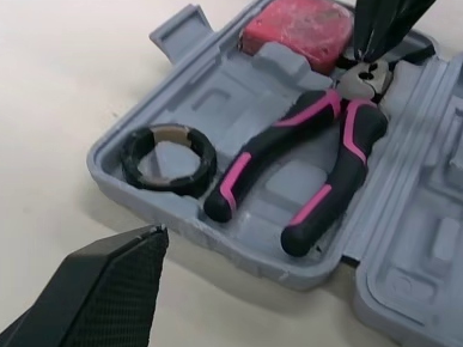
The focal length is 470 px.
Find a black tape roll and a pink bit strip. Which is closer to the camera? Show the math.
Black tape roll: at (140, 142), depth ≈ 22.0 cm
Pink bit strip: at (331, 98), depth ≈ 24.8 cm
Compare the depths: 22.0 < 24.8
Answer: black tape roll
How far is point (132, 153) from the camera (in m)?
0.214
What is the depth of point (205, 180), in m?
0.213
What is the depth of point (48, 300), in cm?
6.5
